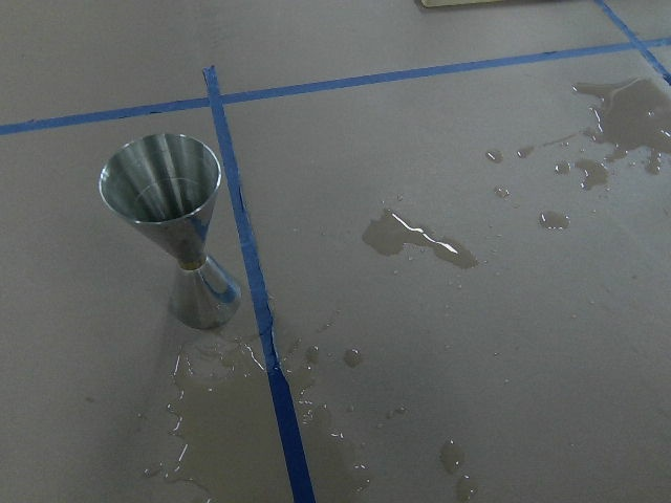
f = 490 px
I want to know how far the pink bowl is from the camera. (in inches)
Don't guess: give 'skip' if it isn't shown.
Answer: skip
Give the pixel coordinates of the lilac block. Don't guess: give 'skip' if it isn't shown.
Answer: skip
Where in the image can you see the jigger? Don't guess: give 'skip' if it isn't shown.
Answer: x=173, y=210
